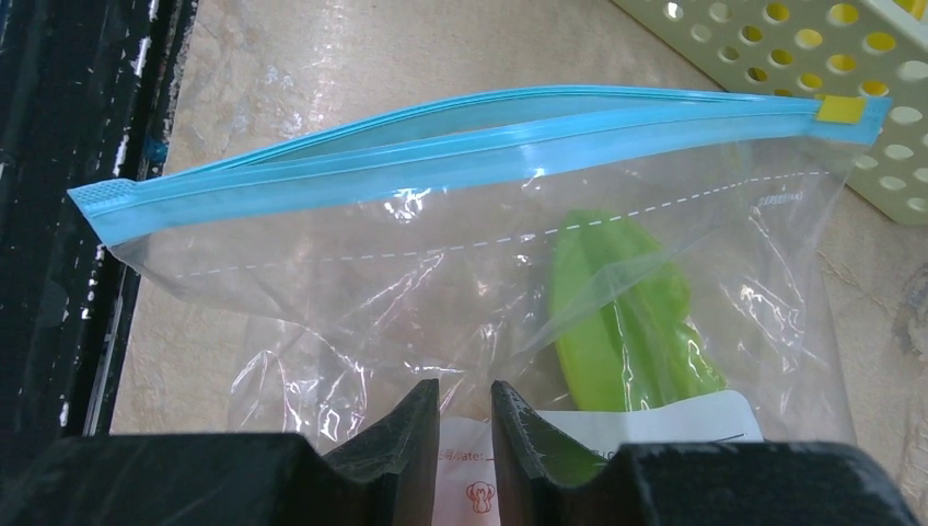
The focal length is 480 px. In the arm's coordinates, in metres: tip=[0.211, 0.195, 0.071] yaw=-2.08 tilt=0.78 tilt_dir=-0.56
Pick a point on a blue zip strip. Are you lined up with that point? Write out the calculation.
Blue zip strip: at (130, 208)
Spot straight below the gripper: (458, 356)
Offset right in the image ~ -0.084 m
Offset up in the image ~ 0.050 m
Image right, in the arm's axes = (cos(yaw), sin(yaw)) = (cos(-2.08), sin(-2.08)) = (-0.487, -0.873)
Image up, in the arm's axes = (-sin(yaw), cos(yaw)) = (0.873, -0.487)
Move = offset right * image right + offset up * image up = -0.084 * (-0.487, -0.873) + 0.050 * (0.873, -0.487) = (0.085, 0.049) m
Goal = tip + move = (0.211, 0.195) + (0.085, 0.049) = (0.296, 0.244) m
Distance to move = sqrt(0.085**2 + 0.049**2) = 0.098 m
Lined up (within 0.02 m)? 0.098 >= 0.02, so no
